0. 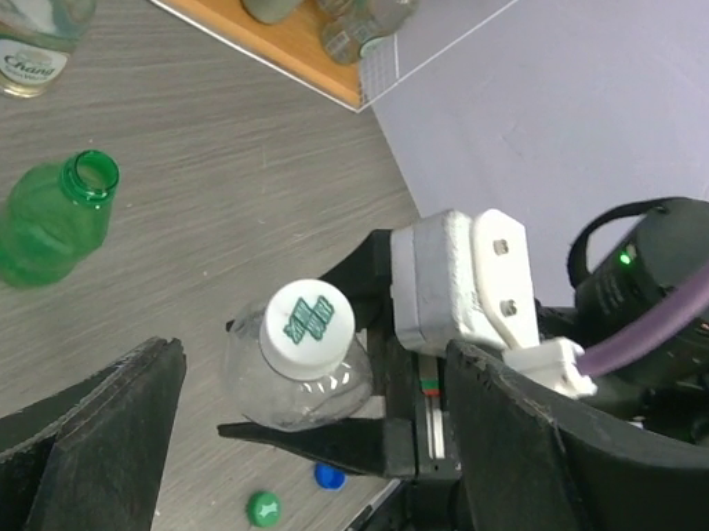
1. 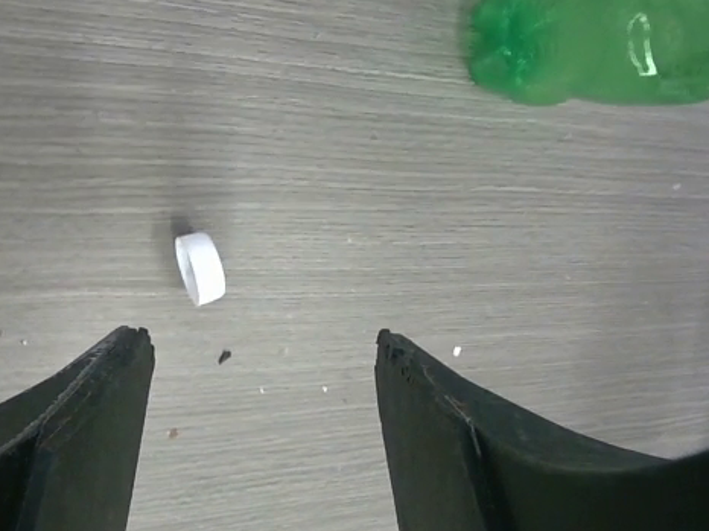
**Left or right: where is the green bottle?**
Right.

